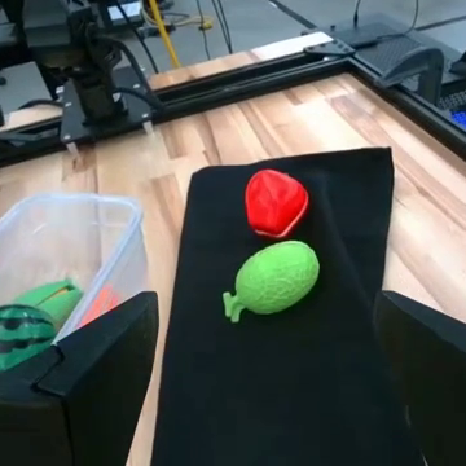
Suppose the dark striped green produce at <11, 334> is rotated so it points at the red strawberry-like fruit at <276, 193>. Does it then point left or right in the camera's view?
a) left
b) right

b)

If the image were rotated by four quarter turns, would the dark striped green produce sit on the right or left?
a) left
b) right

a)

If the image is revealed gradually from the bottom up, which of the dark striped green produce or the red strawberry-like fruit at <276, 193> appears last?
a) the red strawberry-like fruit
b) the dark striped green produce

a)

